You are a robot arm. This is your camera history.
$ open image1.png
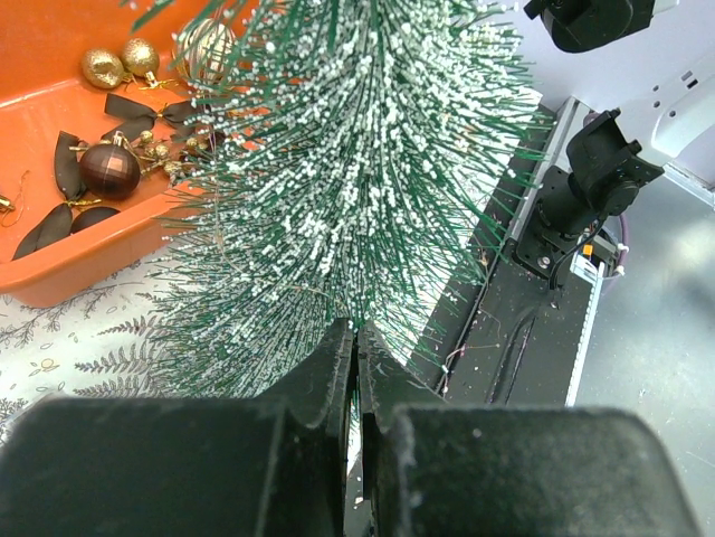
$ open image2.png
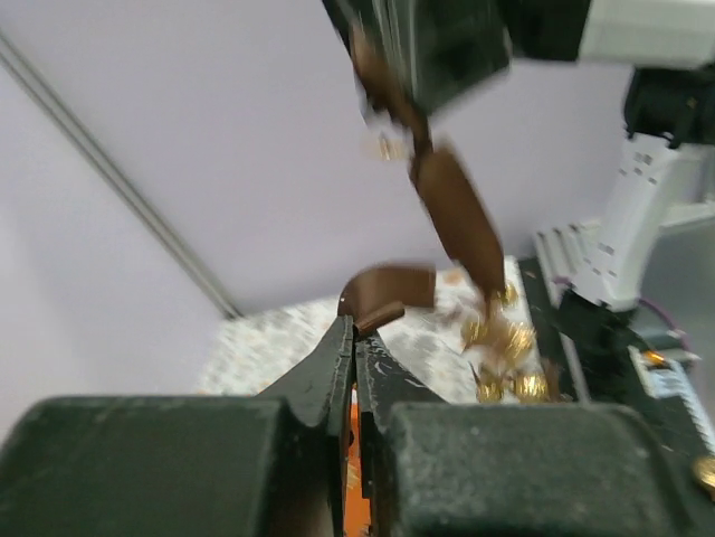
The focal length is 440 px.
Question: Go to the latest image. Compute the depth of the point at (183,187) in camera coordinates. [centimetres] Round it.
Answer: 87 cm

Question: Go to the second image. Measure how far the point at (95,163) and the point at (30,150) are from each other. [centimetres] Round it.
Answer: 11 cm

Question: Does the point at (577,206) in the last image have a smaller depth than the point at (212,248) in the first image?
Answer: no

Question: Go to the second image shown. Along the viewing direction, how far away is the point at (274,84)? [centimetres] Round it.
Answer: 71 cm

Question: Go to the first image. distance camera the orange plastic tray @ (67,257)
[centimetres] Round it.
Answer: 26 cm

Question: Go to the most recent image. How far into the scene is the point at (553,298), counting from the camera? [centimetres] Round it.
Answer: 75 cm

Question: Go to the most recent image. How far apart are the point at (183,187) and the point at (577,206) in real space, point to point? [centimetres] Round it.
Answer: 76 cm

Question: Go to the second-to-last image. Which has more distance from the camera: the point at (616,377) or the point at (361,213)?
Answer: the point at (616,377)

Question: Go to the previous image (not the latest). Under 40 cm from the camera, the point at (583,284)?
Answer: no

